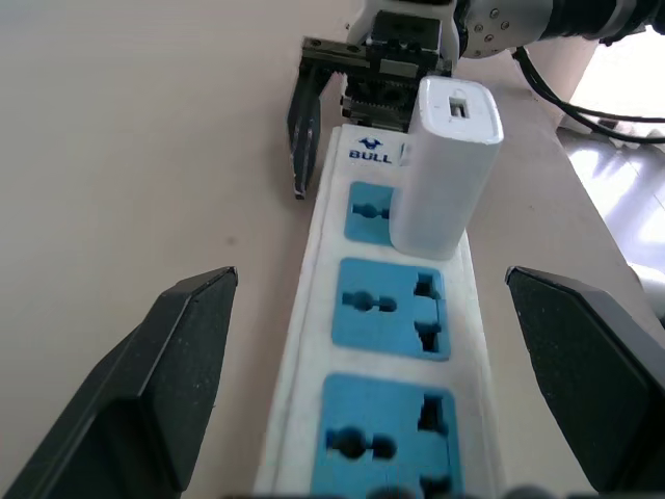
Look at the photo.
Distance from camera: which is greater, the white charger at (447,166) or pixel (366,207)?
pixel (366,207)
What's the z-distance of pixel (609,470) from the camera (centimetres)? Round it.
7 cm
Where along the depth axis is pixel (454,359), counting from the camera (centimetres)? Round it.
12 cm
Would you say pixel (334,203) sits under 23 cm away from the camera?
yes
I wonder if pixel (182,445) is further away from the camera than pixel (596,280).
no
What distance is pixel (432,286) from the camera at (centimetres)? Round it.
13 cm
